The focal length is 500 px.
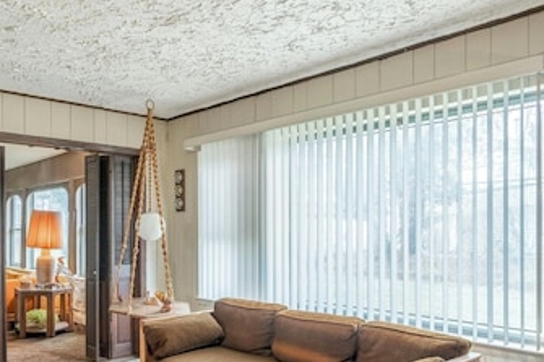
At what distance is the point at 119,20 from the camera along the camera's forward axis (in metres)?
2.99

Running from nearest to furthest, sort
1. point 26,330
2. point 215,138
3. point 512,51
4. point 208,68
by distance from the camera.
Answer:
point 512,51 → point 208,68 → point 215,138 → point 26,330

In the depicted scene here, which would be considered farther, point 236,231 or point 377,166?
point 236,231

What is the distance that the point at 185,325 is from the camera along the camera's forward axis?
3626mm

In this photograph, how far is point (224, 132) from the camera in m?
4.73

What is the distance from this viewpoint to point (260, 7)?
294 cm

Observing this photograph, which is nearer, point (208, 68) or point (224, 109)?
point (208, 68)

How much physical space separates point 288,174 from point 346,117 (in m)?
0.69

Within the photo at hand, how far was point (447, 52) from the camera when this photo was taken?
11.3ft

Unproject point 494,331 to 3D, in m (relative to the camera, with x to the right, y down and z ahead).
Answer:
(1.30, 0.90, 3.06)

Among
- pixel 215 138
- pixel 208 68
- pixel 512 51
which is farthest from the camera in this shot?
pixel 215 138

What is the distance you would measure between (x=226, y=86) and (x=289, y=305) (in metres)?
1.97

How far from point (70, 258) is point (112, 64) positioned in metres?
4.34

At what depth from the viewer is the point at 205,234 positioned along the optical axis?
198 inches

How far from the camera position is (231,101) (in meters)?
4.89

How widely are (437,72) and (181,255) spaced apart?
3.12 metres

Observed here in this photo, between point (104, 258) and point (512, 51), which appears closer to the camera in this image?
point (512, 51)

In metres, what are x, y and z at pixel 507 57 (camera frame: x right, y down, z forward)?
(1.33, -0.69, 3.20)

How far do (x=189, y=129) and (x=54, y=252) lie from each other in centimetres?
341

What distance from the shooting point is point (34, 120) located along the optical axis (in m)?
4.45

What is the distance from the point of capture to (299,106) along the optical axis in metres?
4.28

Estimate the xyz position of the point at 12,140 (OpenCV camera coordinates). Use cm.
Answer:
(-230, -36, 425)

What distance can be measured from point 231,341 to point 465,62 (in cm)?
246
